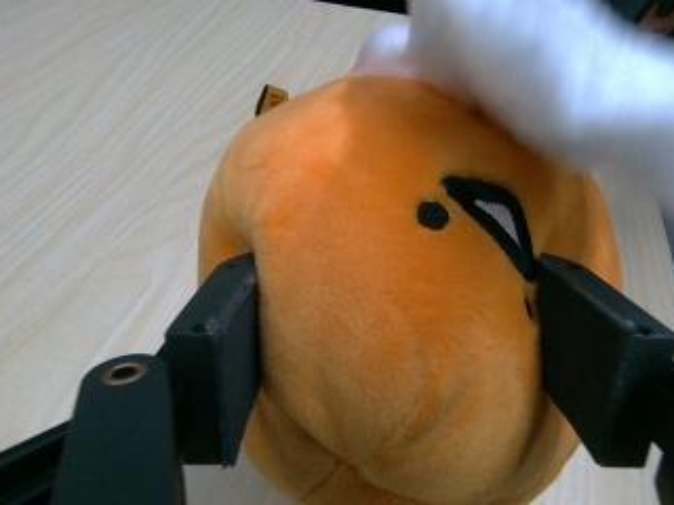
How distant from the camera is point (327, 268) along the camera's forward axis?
0.256ft

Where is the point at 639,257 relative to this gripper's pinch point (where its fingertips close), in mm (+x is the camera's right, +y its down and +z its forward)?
(135, -5, 105)

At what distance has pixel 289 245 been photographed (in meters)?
0.082

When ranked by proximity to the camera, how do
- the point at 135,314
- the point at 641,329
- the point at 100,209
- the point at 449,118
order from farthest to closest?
the point at 100,209 > the point at 135,314 > the point at 449,118 > the point at 641,329

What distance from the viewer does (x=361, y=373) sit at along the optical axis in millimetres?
73

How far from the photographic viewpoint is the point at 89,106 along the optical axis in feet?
0.979

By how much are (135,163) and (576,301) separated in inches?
9.68

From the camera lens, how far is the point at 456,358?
74 mm

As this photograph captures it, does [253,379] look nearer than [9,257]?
Yes

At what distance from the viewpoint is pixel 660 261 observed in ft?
0.712

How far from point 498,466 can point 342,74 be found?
1.000ft

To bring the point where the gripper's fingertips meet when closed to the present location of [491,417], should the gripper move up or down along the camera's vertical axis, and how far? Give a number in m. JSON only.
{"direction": "down", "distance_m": 0.021}

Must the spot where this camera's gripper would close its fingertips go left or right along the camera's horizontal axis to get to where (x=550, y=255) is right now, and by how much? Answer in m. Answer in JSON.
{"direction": "right", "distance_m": 0.029}

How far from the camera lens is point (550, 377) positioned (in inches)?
3.25

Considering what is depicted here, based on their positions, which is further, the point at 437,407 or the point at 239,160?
the point at 239,160

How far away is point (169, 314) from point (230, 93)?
179mm

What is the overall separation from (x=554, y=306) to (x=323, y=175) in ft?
0.160

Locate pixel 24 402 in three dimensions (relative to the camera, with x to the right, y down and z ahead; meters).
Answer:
(-0.111, 0.054, 0.166)

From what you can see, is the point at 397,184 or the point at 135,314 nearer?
the point at 397,184

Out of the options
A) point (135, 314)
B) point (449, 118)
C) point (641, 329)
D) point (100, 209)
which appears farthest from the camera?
point (100, 209)

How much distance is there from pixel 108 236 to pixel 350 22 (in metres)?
0.287

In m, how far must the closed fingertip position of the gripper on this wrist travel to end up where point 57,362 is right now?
0.140

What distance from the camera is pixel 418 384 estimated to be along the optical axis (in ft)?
0.236

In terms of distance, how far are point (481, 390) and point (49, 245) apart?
0.213m

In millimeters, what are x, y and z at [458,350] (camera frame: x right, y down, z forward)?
(20, 16, 75)

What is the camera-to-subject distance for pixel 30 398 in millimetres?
167

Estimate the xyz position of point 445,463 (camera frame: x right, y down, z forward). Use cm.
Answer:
(1.8, 3.5, 7.4)
